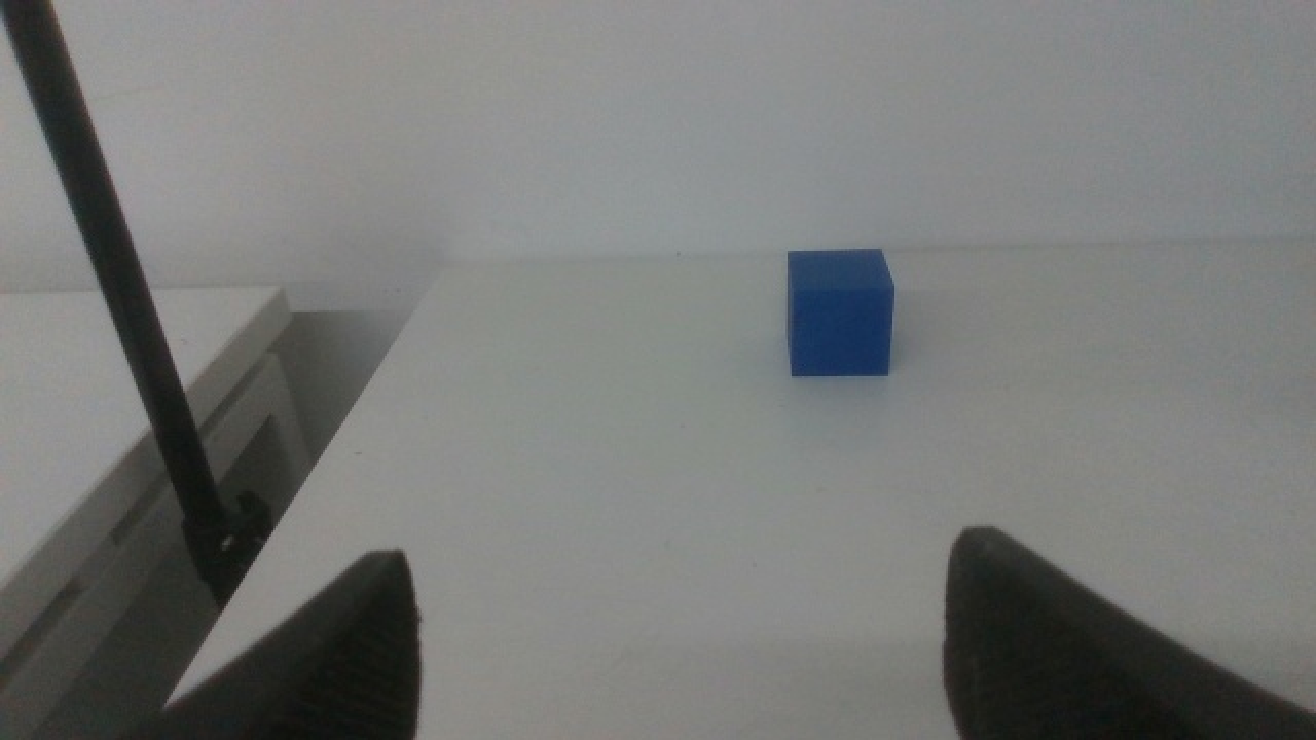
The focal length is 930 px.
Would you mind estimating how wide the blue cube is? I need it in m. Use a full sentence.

The span of the blue cube from edge to edge is 0.051 m.

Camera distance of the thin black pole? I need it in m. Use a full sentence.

The camera sees the thin black pole at a depth of 0.406 m.

